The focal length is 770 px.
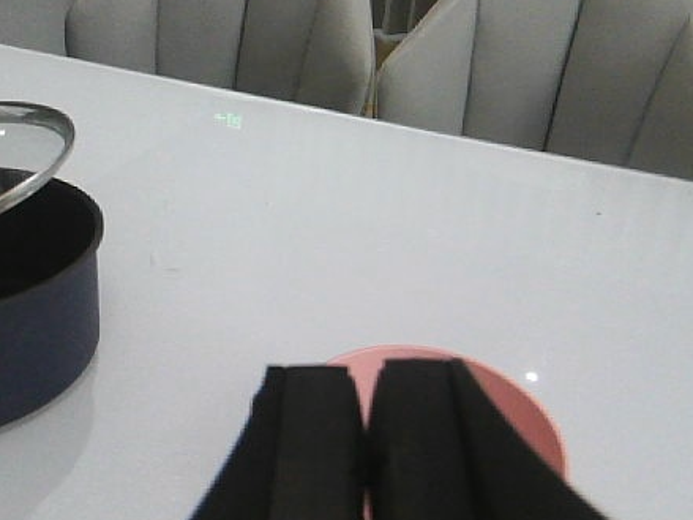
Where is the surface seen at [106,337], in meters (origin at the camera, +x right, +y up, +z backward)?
(-0.155, -0.050, -0.510)

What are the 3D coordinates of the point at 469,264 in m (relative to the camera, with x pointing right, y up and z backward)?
(0.102, -0.004, -0.637)

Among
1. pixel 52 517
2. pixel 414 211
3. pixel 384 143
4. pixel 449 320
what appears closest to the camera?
pixel 52 517

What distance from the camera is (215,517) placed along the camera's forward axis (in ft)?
0.256

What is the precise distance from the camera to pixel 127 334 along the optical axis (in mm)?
515

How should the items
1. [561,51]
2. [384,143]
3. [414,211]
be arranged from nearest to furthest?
[414,211] → [384,143] → [561,51]

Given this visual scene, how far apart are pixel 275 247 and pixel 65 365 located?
0.221 m

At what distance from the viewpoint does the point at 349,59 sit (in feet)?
3.484

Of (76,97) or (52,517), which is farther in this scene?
(76,97)

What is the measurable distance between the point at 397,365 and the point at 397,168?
691 millimetres

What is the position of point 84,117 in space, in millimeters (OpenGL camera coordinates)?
(-283, 154, -836)

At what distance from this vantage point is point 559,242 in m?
0.681

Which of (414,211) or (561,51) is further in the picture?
(561,51)

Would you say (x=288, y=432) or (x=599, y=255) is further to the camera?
(x=599, y=255)

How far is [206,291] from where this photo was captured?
566 millimetres

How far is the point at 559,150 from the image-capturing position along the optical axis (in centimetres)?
110.5

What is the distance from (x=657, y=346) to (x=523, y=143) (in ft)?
1.984

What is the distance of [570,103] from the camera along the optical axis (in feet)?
3.555

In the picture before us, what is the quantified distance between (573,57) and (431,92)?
8.12 inches

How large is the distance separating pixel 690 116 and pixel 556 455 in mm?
724

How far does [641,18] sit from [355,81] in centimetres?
39.3

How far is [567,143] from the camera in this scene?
1.096 m

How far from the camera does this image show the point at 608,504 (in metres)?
0.430
